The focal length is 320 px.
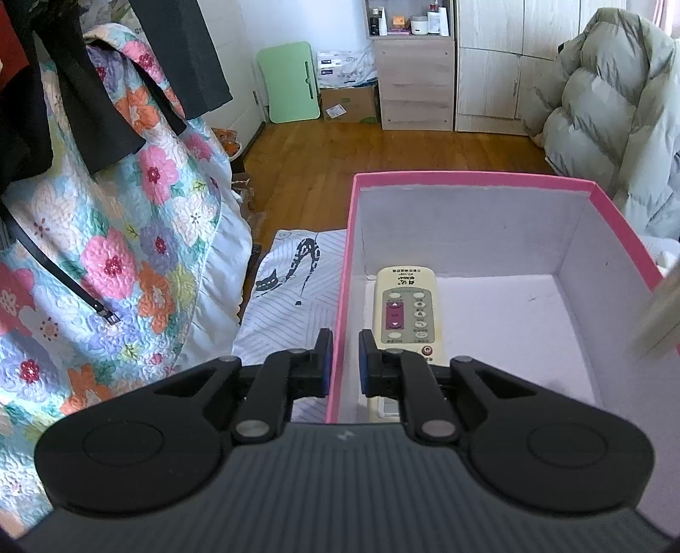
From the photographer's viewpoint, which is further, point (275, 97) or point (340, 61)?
point (275, 97)

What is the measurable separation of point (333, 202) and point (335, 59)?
39.69 inches

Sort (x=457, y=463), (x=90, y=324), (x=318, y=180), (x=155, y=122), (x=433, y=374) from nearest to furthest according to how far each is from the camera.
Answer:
(x=457, y=463) → (x=433, y=374) → (x=90, y=324) → (x=155, y=122) → (x=318, y=180)

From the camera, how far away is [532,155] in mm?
1570

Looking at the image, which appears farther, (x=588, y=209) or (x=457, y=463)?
(x=588, y=209)

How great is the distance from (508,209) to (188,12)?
0.787 m

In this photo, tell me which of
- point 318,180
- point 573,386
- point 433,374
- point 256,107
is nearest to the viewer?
point 433,374

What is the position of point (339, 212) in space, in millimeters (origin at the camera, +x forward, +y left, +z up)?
(1398, 16, 220)

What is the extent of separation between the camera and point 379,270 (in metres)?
0.280

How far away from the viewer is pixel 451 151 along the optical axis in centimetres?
164.4

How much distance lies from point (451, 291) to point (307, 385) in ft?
0.691

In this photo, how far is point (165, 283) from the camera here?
755mm

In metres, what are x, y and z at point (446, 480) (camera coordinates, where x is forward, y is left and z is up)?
(0.044, -0.018, -0.039)

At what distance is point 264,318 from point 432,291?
14.7cm

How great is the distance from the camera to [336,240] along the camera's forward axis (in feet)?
1.081

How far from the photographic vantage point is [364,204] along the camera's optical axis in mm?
232

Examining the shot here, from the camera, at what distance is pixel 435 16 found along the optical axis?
131.4cm

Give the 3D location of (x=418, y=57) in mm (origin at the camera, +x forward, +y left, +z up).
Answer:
(1483, -426, 1157)

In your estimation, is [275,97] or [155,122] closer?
[155,122]

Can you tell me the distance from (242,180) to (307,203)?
336mm

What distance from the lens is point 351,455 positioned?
0.052 metres

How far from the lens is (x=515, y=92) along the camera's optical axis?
1.491m

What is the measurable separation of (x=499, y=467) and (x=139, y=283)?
2.515 ft
